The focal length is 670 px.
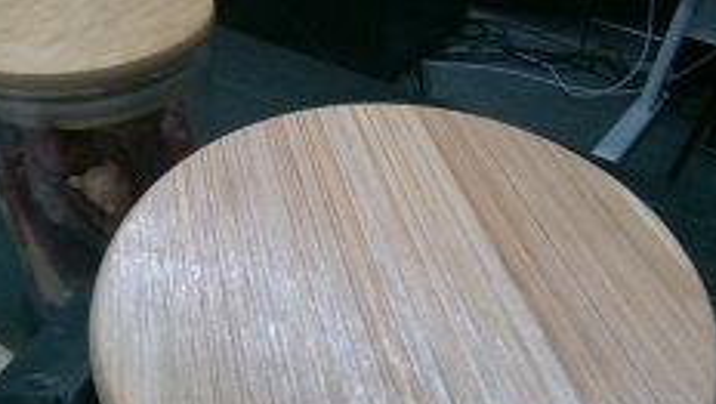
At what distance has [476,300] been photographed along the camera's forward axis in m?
0.07

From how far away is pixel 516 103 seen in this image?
6.565 ft

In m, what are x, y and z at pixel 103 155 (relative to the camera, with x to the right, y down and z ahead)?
(-0.061, -0.011, 0.158)

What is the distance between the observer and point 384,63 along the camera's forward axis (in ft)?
6.25

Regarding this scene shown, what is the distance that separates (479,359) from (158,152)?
0.405ft

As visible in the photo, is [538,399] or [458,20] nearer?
[538,399]

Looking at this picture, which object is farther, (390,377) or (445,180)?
(445,180)

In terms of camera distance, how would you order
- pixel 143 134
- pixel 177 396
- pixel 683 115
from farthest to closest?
pixel 683 115 > pixel 143 134 > pixel 177 396

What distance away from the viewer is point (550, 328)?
68mm

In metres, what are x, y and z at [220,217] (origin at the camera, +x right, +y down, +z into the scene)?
(-0.016, 0.002, 0.078)

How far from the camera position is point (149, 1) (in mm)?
167

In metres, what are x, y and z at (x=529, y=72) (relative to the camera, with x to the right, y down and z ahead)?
(0.522, -0.393, 2.146)

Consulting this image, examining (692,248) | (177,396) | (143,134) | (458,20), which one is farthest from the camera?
(458,20)

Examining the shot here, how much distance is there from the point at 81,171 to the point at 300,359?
0.12 m

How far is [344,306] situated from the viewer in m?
0.07

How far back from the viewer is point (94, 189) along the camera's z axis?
162 mm

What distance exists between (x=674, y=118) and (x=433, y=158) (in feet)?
6.86

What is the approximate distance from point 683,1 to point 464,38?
68.6 cm

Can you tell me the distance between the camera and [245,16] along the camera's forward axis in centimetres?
187.4

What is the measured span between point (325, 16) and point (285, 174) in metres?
1.80

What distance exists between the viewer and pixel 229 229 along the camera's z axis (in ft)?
0.25

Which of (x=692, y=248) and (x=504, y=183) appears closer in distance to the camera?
(x=504, y=183)
